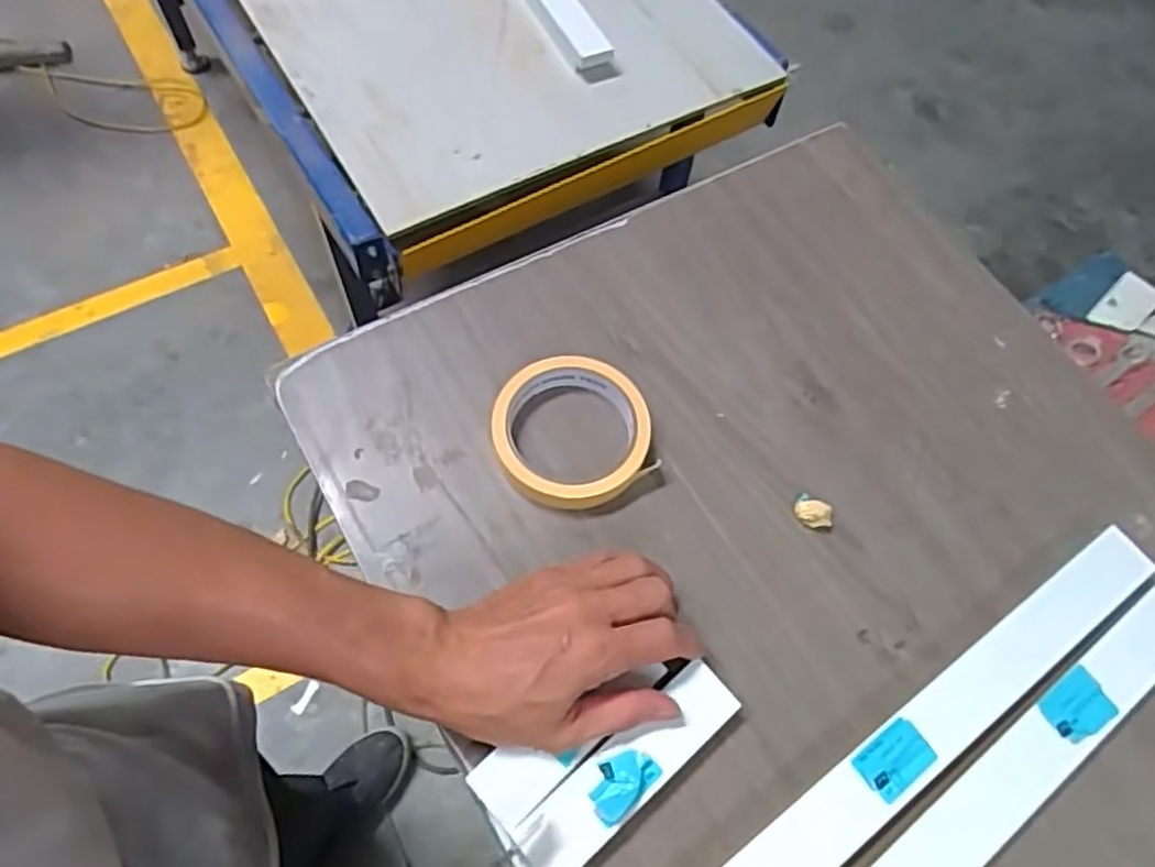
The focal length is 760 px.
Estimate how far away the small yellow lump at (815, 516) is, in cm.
47.5
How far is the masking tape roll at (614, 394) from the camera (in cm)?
47.9
